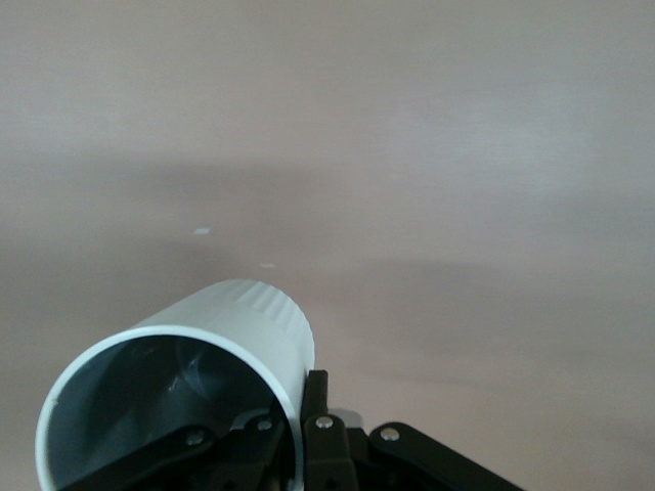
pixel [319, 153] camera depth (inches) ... 12.6
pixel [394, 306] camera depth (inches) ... 13.6
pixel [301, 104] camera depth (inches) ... 12.3
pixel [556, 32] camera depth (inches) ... 11.5
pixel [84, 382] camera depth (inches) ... 5.5
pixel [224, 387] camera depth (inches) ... 8.4
